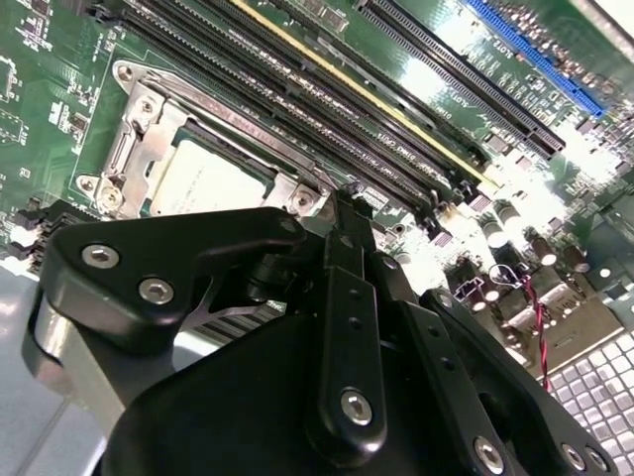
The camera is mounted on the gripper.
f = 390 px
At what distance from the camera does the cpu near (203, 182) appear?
About 15.9 cm.

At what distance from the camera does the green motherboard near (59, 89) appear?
About 14.9 cm.

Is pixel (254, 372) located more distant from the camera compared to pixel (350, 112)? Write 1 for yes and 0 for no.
0

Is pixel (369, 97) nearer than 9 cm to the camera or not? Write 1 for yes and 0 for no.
0

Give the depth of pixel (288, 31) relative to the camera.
About 13.1 cm.

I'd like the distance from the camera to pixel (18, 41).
About 14.0 cm.

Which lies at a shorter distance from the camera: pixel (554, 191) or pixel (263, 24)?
Pixel (263, 24).

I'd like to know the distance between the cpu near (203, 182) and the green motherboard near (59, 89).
About 6.4 cm.

